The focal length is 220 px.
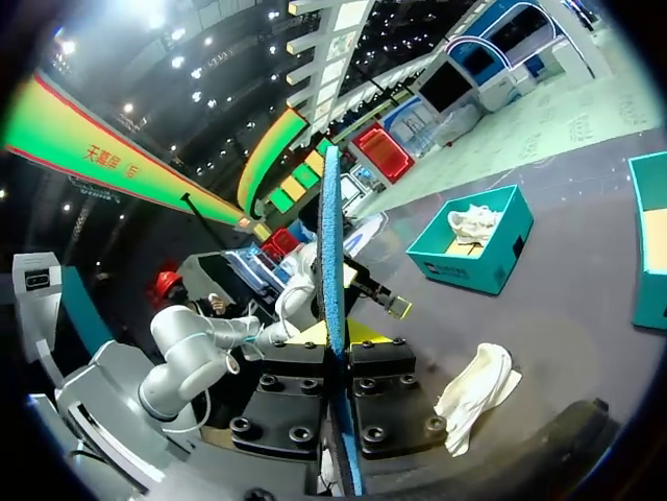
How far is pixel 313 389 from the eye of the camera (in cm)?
6.6

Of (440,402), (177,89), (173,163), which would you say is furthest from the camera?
(173,163)

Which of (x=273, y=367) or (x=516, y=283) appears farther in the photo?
(x=516, y=283)

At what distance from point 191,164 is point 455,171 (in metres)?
7.434

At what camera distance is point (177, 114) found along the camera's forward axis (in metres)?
3.896

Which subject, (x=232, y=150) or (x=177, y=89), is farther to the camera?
(x=232, y=150)

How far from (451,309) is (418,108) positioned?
8447 mm

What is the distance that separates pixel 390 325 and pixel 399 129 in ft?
26.549

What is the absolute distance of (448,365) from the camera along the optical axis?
1.363 ft

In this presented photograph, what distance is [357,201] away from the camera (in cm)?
813.9

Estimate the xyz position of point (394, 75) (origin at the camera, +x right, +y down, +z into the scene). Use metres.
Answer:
(2.338, -6.819, 7.115)

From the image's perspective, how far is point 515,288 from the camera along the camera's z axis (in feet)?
1.351

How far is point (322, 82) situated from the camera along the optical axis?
6613mm

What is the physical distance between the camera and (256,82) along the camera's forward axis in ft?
16.728

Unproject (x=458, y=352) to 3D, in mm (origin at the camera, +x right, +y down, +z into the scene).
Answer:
(288, 270, 425)

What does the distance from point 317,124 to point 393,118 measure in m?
2.961

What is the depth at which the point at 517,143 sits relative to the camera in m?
2.352

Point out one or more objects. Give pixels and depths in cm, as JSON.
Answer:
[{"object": "insole", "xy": [331, 239], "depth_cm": 9.7}]
